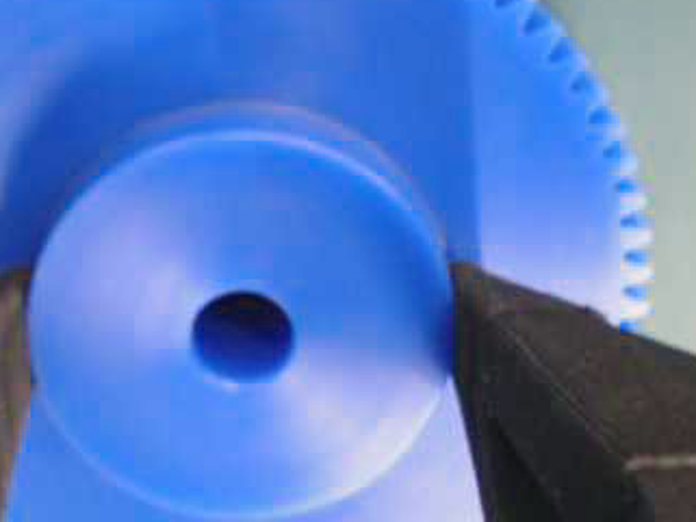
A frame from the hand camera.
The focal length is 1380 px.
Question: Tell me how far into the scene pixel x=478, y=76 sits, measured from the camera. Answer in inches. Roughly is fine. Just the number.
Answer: 6

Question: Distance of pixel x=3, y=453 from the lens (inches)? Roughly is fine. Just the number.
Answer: 6

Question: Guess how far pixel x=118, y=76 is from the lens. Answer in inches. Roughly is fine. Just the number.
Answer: 6

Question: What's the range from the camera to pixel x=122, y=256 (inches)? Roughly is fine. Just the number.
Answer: 6

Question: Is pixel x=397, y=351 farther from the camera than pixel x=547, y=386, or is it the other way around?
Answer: pixel x=397, y=351

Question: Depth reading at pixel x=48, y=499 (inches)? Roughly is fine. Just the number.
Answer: 7

